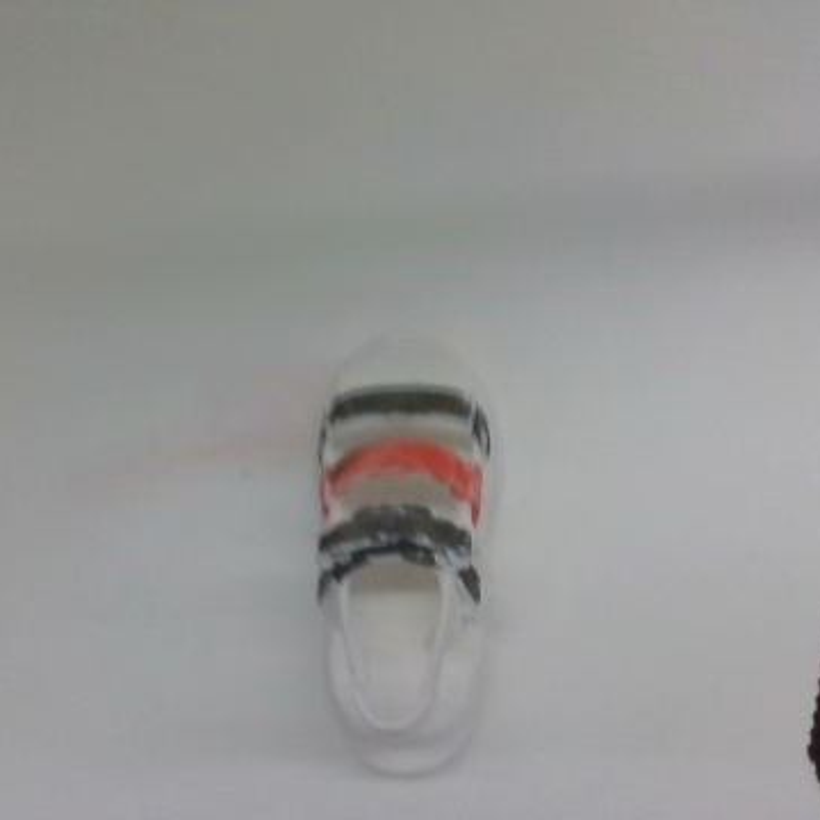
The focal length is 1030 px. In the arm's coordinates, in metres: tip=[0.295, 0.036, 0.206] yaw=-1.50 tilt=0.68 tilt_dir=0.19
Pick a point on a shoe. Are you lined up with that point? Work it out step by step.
Shoe: at (402, 554)
Where the gripper would land, going straight down: (444, 733)
Offset right in the image ≈ -0.010 m
Offset up in the image ≈ 0.046 m
Image right, in the arm's axes = (cos(yaw), sin(yaw)) = (cos(-1.50), sin(-1.50)) = (0.071, -0.997)
Image up, in the arm's axes = (-sin(yaw), cos(yaw)) = (0.997, 0.071)
Move = offset right * image right + offset up * image up = -0.010 * (0.071, -0.997) + 0.046 * (0.997, 0.071) = (0.045, 0.013) m
New position = tip + move = (0.295, 0.036) + (0.045, 0.013) = (0.340, 0.049) m
Distance to move = sqrt(0.045^2 + 0.013^2) = 0.047 m
Lined up (within 0.02 m)? 0.047 >= 0.02, so no
